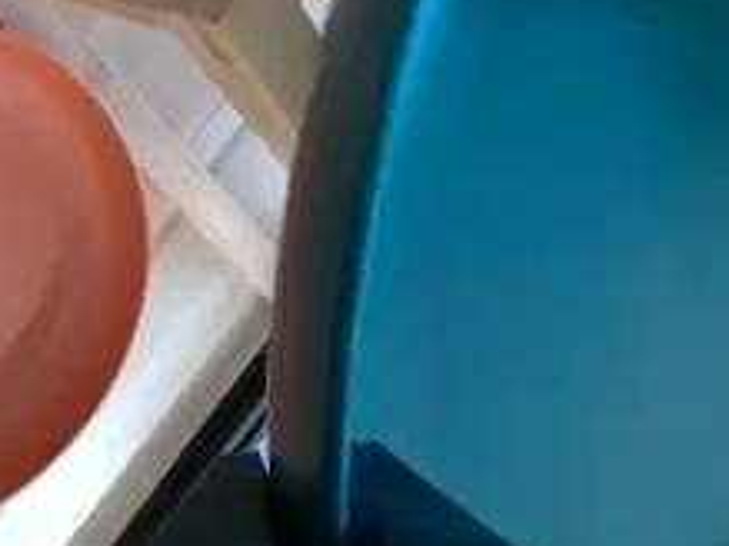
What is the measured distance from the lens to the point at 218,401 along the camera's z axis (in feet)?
1.722

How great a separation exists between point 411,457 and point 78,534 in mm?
405

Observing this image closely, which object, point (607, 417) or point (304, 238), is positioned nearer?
point (304, 238)

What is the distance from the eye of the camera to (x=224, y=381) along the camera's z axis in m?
0.523

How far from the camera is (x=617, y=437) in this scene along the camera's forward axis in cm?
15.3

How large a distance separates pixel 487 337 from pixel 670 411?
4.5 cm

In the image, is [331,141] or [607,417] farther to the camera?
[607,417]

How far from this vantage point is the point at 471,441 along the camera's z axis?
0.129m

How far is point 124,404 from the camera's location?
482 millimetres

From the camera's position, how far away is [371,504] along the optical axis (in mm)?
90

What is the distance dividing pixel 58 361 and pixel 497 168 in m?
0.332

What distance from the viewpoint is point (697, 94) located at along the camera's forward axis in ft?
0.520

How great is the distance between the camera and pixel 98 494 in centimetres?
48.8

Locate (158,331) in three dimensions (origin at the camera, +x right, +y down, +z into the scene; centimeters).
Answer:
(-9.5, 2.7, 48.2)

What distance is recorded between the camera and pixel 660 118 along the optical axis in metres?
0.153

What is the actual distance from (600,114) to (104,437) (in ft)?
1.249

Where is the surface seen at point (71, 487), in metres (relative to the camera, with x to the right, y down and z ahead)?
(-0.134, 0.098, 0.475)

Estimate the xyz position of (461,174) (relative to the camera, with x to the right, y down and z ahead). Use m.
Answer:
(0.010, -0.011, 0.122)

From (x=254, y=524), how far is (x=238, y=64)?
183 millimetres

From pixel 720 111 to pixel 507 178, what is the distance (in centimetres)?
4.9
